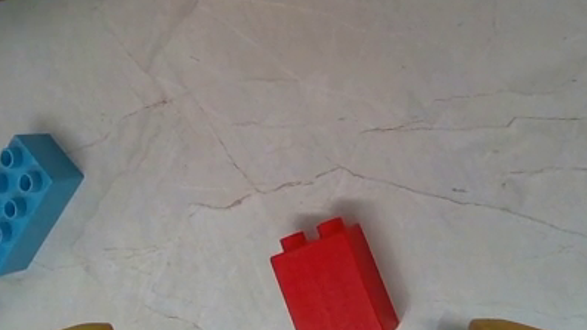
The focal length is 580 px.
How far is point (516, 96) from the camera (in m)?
0.183
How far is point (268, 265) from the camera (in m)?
0.226
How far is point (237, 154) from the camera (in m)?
0.231
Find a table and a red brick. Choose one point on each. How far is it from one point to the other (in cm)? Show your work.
Table: at (524, 46), depth: about 18.2 cm
Red brick: at (331, 286), depth: about 19.7 cm
Difference across the image: about 9.9 cm
Depth difference = 19.7 - 18.2 = 1.5 cm
Total distance = sqrt(difference across the image^2 + depth difference^2) = sqrt(9.9^2 + 1.5^2) = 10.0 cm
